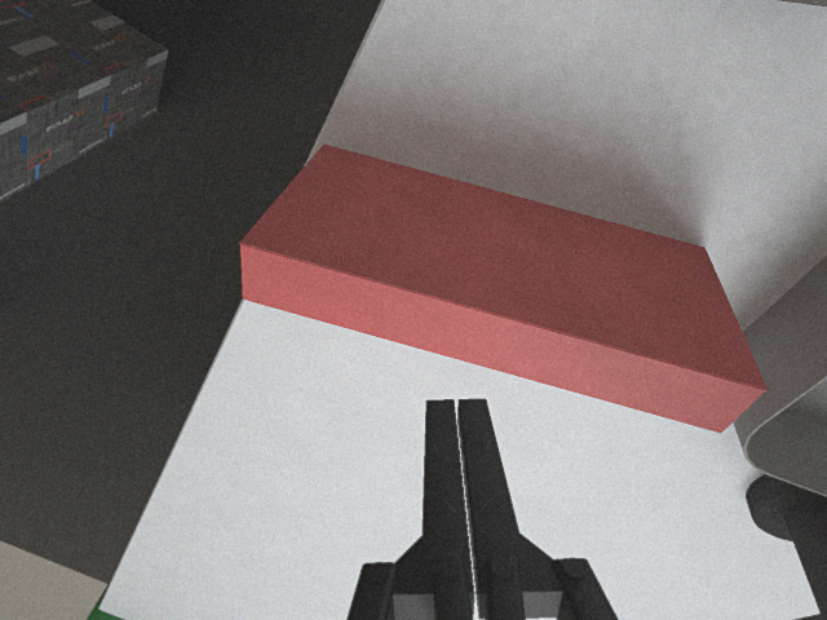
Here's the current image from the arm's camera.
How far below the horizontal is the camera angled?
~49 deg
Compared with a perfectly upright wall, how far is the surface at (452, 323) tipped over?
~90 deg
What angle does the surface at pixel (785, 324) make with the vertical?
~0 deg
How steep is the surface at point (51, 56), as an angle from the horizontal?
~90 deg
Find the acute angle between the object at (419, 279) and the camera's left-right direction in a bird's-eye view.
~11 deg
